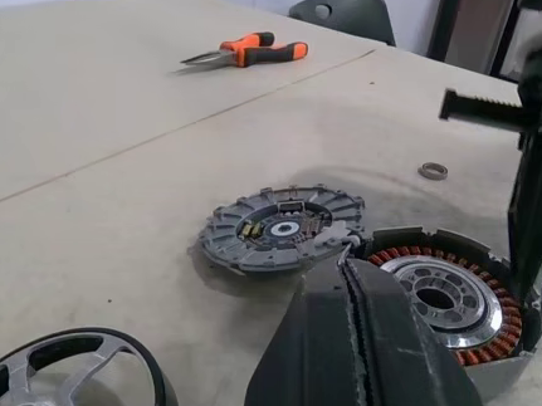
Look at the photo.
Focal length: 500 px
estimated depth of the lid at (281, 226) (cm): 26.8
the point at (23, 375) camera range (cm): 16.4
the point at (121, 338) or the point at (379, 387) nearer camera: point at (379, 387)
nearer the camera, the point at (181, 376) or the point at (59, 337): point at (59, 337)
the point at (284, 250) depth value (cm): 24.3
range the point at (59, 337) to the lid at (281, 226) (cm): 12.9
